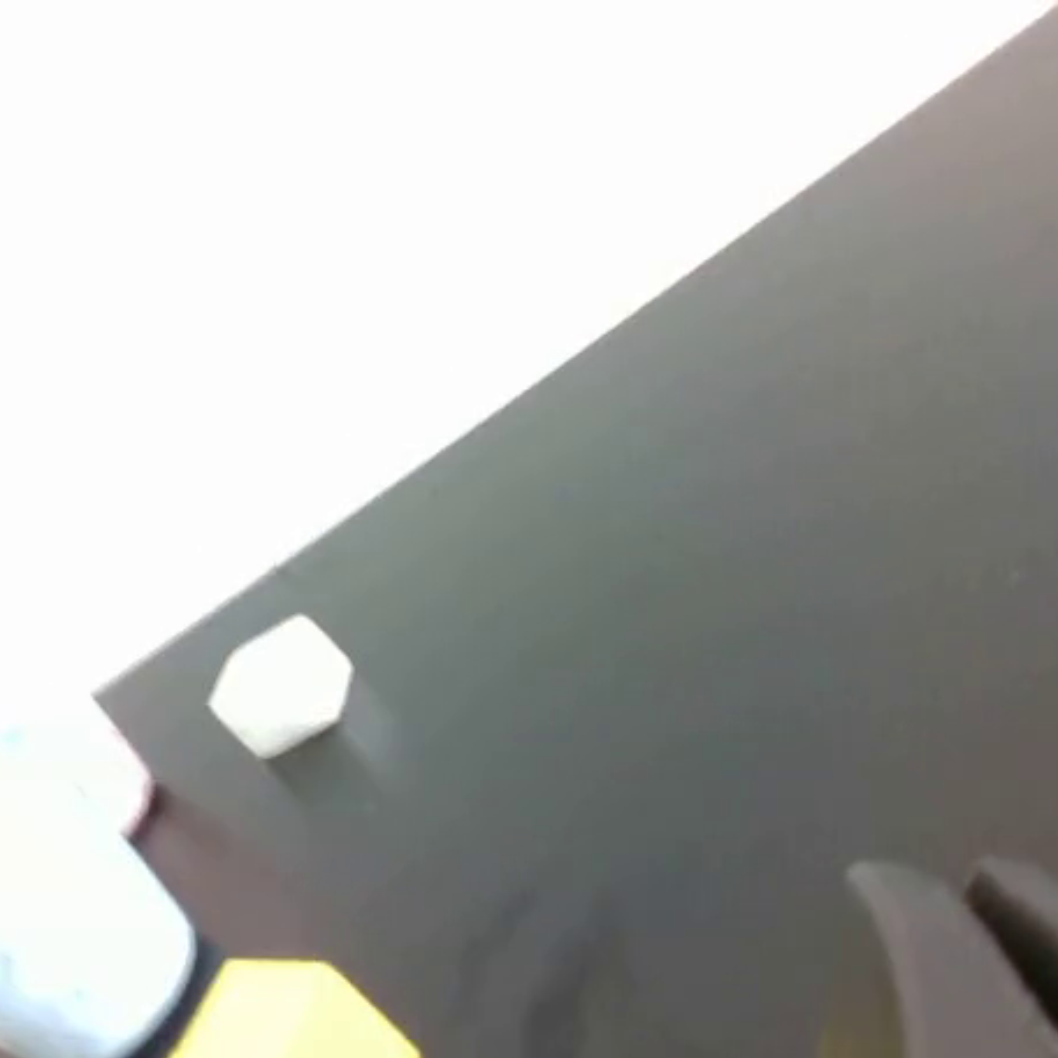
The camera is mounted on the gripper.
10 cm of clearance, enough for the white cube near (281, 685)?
Yes.
